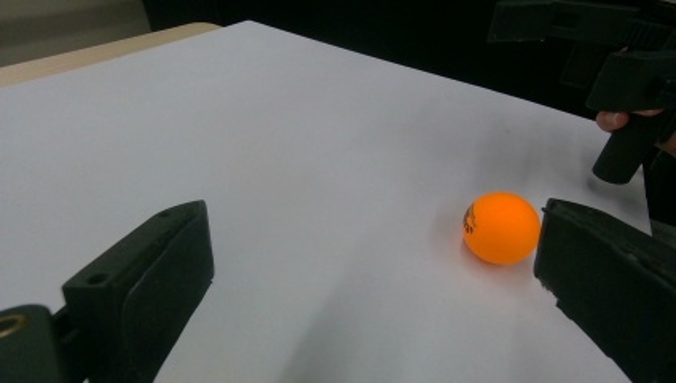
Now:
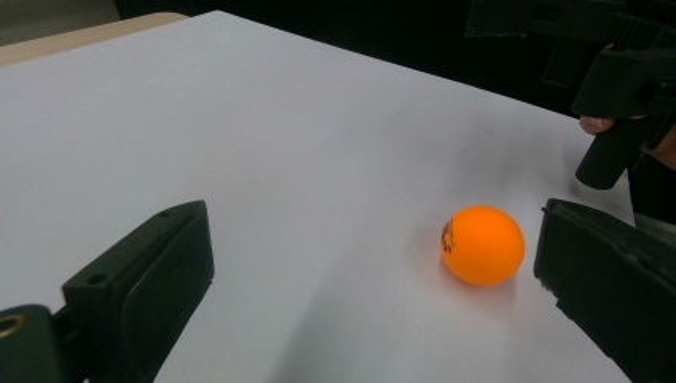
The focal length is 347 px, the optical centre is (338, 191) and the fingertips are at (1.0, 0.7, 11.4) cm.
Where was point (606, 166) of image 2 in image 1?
[621, 161]
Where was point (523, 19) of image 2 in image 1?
[542, 25]
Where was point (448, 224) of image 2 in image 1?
[470, 208]
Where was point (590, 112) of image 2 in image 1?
[603, 107]
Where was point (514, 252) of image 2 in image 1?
[530, 234]
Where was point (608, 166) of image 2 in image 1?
[623, 161]
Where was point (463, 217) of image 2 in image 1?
[484, 202]
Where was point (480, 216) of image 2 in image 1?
[500, 201]
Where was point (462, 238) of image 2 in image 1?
[483, 220]
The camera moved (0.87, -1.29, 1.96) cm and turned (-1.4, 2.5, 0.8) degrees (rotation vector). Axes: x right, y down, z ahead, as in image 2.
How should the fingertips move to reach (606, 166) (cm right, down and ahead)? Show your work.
Match in image 1: (621, 161)
Lens distortion: small
Without the rotation = (621, 161) rotated by (1.4, -2.5, -0.8) degrees = (597, 150)
Disparity in y = 150 - 166 = -16 px
Pixels from centre = 150 - 191 = -41 px
Depth = (focal length * move down - pixels from centre * move ahead) / disparity = (347 * (-1.29) - (-41) * 1.96) / (-16) = (-447.63 - (-80.36)) / (-16) = -367.27 / (-16) = 23.0 cm
Right of the camera ≈ 18.0 cm
Down from the camera ≈ -1.7 cm
From the fingertips = (right, down, depth) - fingertips = (18.0, -1.7, 23.0) - (1.0, 0.7, 11.4) = (17.0, -2.4, 11.6) cm
Between the fingers? no
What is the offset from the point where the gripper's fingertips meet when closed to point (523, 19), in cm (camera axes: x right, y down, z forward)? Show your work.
Match in image 1: (542, 25)
Lens distortion: small
Without the rotation = (542, 25) rotated by (1.4, -2.5, -0.8) degrees = (522, 16)
Disparity in y = 16 - 19 = -3 px, too small to triangulate
Depth by eye ≈ 19.7 cm
Right of the camera ≈ 10.6 cm
Down from the camera ≈ -9.9 cm
From the fingertips = (right, down, depth) - fingertips = (10.6, -9.9, 19.7) - (1.0, 0.7, 11.4) = (9.6, -10.6, 8.3) cm
Between the fingers? no
